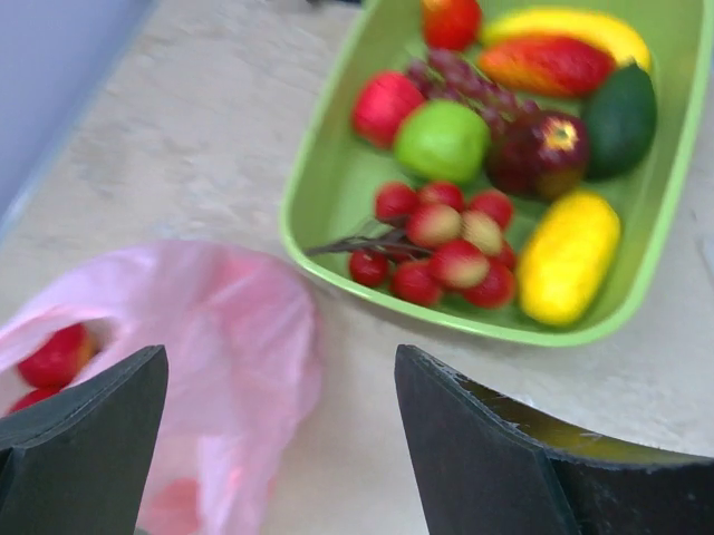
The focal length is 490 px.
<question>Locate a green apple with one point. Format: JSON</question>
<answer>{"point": [441, 139]}</answer>
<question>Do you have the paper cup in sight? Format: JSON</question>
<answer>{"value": false}</answer>
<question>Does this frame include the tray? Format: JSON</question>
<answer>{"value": true}</answer>
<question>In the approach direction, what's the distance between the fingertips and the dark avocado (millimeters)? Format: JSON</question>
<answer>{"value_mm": 271}</answer>
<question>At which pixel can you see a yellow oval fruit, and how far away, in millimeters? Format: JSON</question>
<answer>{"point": [568, 255], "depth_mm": 360}</answer>
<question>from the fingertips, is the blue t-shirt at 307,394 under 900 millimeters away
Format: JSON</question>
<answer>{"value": null}</answer>
